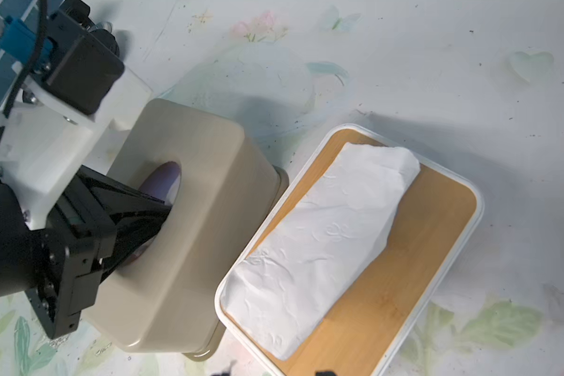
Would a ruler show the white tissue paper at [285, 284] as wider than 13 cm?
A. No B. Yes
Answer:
A. No
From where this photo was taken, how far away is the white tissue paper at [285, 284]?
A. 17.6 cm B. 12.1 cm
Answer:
A. 17.6 cm
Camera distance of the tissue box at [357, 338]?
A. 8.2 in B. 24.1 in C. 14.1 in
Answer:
A. 8.2 in
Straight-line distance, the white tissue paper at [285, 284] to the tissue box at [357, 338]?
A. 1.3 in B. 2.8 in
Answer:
B. 2.8 in
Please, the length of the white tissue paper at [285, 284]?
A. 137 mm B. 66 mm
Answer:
A. 137 mm
